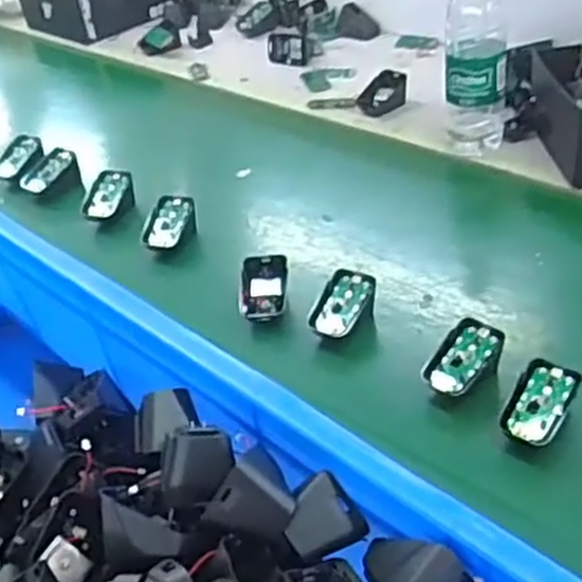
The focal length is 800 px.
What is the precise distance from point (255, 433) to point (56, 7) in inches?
47.22

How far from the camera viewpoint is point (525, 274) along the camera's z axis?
982mm

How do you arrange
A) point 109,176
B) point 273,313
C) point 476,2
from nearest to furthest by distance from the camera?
point 273,313, point 476,2, point 109,176

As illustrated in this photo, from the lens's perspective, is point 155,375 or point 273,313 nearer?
point 155,375

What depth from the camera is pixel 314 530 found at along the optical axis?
16.44 inches

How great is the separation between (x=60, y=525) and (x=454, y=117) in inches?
27.30

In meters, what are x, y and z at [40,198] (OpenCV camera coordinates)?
(-0.312, -0.114, 1.027)

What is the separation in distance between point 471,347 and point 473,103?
37.0 centimetres

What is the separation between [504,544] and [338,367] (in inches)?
14.33

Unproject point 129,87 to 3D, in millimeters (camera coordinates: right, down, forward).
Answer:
(-284, -358, 1462)

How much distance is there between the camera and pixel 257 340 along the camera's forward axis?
2.501ft

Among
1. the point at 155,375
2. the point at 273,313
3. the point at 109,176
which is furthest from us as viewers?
the point at 109,176

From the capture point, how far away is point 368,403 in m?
0.69

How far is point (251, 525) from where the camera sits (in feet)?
1.33

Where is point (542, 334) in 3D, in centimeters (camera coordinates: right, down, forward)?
(31.9, 5.6, 99.6)

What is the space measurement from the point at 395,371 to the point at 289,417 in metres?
0.26

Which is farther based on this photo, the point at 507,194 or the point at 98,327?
the point at 507,194

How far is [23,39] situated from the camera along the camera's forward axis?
1.59 metres

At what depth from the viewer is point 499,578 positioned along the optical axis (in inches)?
14.08

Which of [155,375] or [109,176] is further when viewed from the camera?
[109,176]

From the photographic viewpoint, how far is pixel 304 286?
30.96 inches

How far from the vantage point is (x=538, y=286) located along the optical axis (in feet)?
3.19

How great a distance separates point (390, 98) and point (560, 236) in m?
0.29
